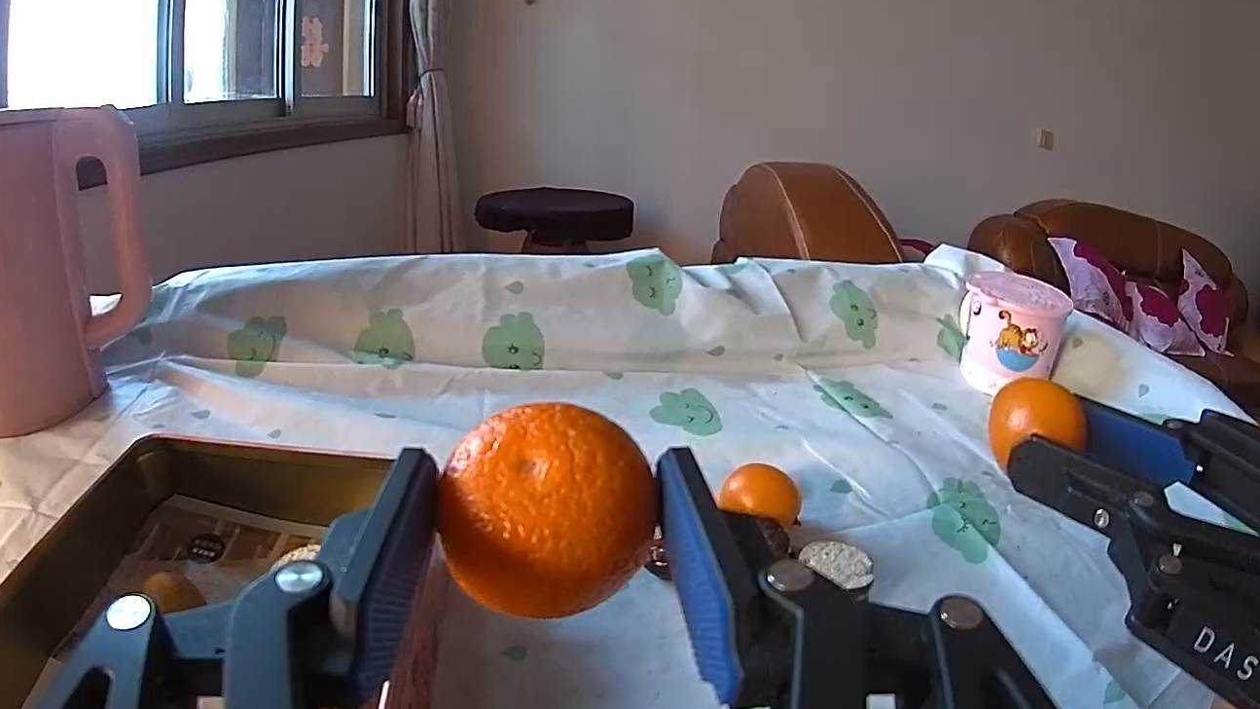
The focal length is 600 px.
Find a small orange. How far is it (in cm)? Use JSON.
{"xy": [548, 496], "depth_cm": 10.4}
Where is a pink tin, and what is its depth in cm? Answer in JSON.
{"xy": [1012, 316], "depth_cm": 35.3}
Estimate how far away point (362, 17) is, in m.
2.063
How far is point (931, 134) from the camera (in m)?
2.133
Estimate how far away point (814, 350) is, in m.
0.435
